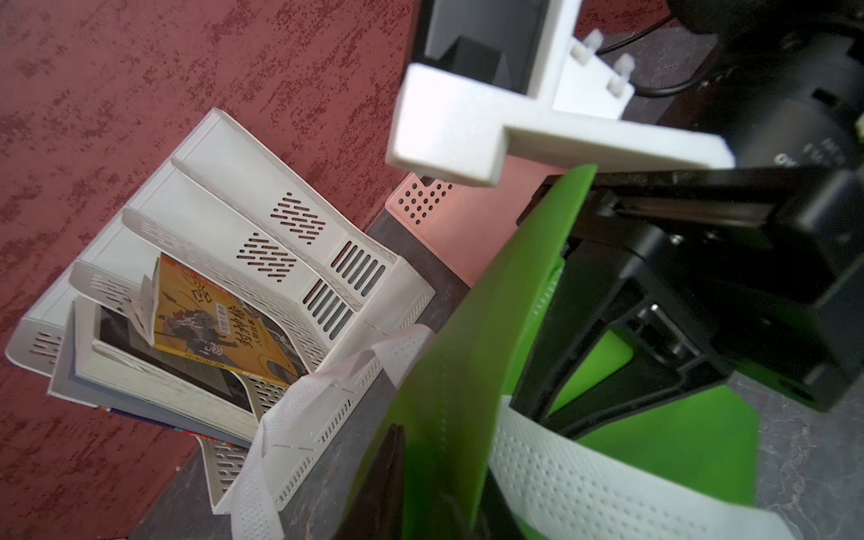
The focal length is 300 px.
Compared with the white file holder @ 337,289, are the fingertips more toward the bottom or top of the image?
bottom
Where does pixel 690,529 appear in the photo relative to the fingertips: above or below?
below
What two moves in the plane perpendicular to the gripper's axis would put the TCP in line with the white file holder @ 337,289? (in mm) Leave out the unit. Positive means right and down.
[-148, 165]
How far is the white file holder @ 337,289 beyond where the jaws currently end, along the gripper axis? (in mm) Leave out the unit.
365
